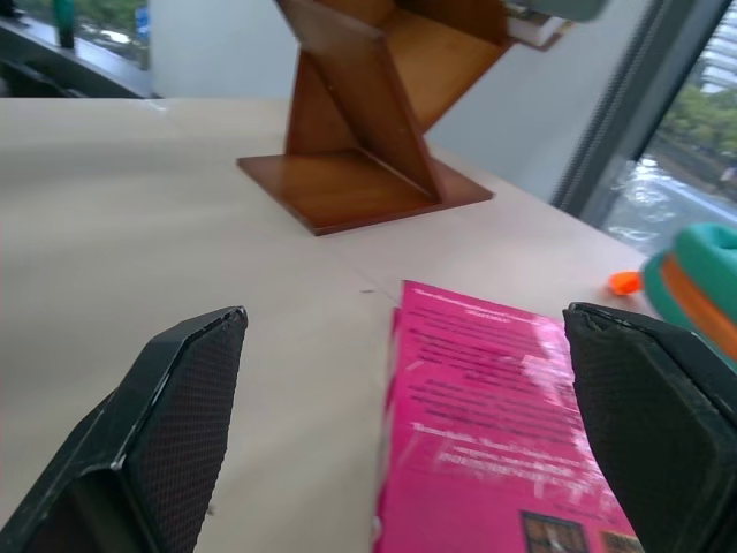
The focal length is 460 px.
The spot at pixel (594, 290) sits 46.1 centimeters from the camera.
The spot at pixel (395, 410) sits 25.8 centimeters from the camera.
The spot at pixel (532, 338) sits 34.2 centimeters from the camera.
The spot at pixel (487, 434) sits 25.4 centimeters from the camera.
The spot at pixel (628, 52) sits 71.2 centimeters from the camera.
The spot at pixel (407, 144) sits 50.3 centimeters from the camera.
